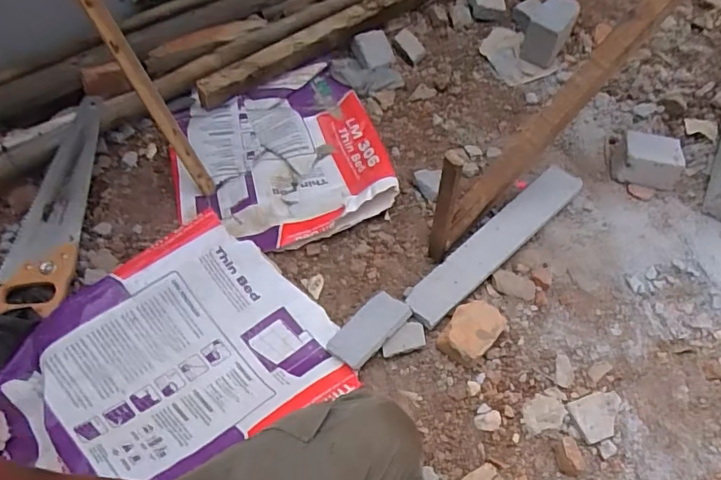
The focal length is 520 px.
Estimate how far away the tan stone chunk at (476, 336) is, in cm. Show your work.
Edges: (494, 305), (450, 358)
Actual size ≈ 11.8 cm
Apparent size = sqrt((494 - 450)^2 + (358 - 305)^2) = 69 px
Depth = focal length * actual size / apparent size = 520 * 11.8 / 69 = 88.9 cm
